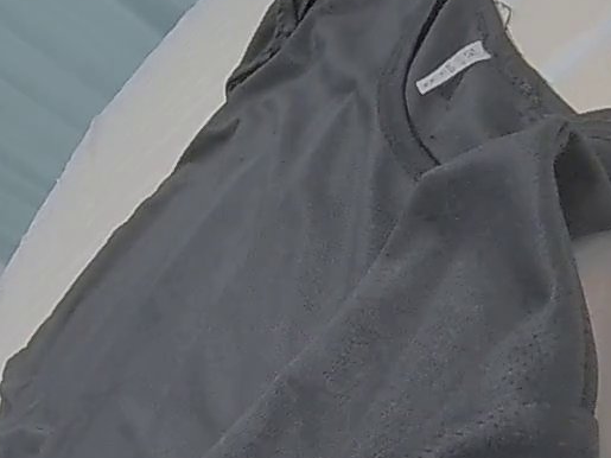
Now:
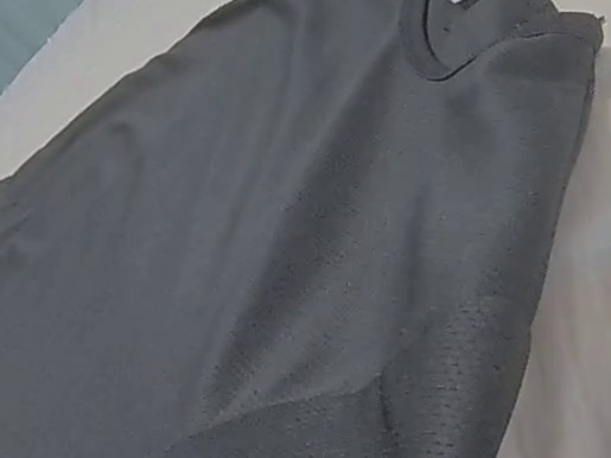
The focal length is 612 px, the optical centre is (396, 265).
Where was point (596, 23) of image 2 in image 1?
out of view
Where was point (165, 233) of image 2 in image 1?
[159, 451]
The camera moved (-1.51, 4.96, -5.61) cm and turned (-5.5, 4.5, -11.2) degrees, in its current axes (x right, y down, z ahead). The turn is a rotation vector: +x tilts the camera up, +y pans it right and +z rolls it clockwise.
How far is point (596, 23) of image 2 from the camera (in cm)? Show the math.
Match in image 1: out of view, so can't triangulate
Depth by eye ≈ 21.2 cm
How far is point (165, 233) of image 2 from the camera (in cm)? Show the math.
Match in image 1: (159, 451)
Lens distortion: too large to triangulate
Depth by eye ≈ 30.0 cm
